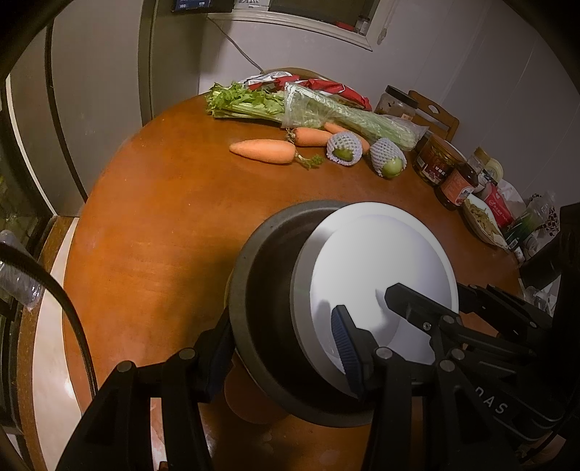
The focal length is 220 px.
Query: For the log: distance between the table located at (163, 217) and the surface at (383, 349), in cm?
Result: Around 22.1 cm
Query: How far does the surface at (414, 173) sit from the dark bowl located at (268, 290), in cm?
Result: Around 45.2 cm
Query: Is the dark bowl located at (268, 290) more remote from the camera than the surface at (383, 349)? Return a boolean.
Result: True
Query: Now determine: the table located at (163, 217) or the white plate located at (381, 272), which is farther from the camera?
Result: The table
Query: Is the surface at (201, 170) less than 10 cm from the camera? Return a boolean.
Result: False
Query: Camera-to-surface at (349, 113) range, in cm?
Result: Around 31.2 cm
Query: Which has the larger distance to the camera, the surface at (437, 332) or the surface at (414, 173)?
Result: The surface at (414, 173)
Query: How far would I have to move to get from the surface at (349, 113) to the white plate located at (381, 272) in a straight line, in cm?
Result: Around 30.4 cm
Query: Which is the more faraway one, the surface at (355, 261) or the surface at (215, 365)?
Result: The surface at (355, 261)
